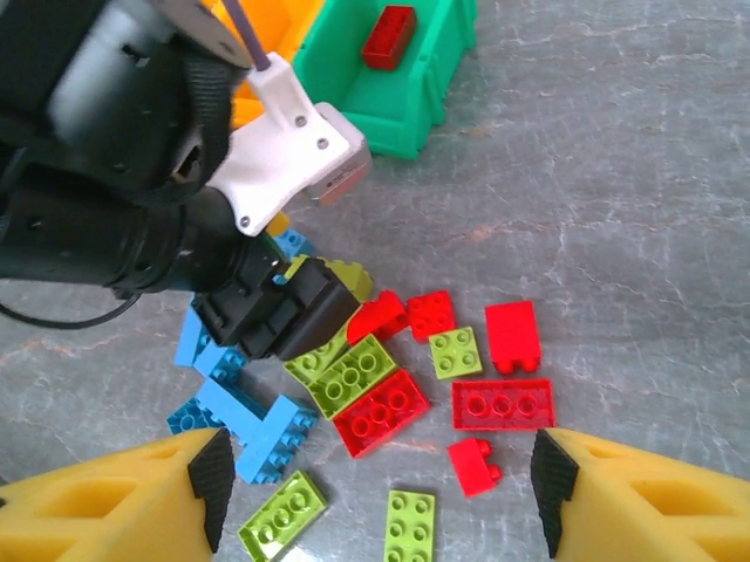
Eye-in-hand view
Input: Which ways, and how much each, should the gripper shift so its fingertips land on the lime green brick at column 410, row 527? No need to be exact. Reply in plain English.
Output: 20 mm right, 207 mm down and 129 mm forward.
Input: Estimate how far from the lens the lime green lego at column 295, row 506 is. No need to be exact. Reply in plain English.
Output: Depth: 329 mm.
Input: Check whether the lime green lego at column 295, row 506 lies right of the TCP.
Output: no
Input: Find how much the lime green lego at column 295, row 506 is above or below the end effector axis, per the wrist camera. No need to be exact. Reply in plain English.
Output: About 220 mm down.
